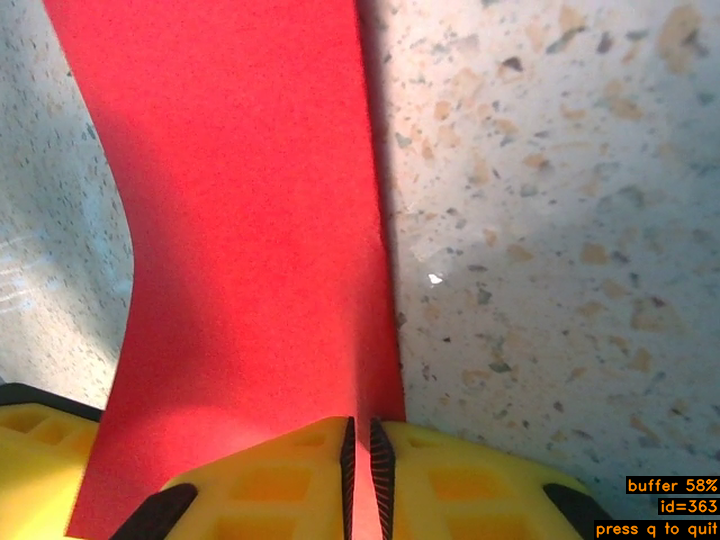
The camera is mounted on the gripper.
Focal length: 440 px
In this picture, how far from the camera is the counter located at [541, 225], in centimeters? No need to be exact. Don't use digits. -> Six centimetres
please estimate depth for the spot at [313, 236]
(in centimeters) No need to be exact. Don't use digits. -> Eight centimetres
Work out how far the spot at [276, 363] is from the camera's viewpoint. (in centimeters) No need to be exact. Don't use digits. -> Ten centimetres
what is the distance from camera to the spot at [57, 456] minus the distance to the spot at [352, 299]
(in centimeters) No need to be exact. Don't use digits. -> Five centimetres
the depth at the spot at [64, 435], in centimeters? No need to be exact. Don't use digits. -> Thirteen centimetres
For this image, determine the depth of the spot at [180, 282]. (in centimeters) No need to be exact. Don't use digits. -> Eleven centimetres
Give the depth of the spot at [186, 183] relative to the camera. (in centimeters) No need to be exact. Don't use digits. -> Ten centimetres
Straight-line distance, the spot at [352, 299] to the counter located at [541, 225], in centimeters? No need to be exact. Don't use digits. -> Four centimetres
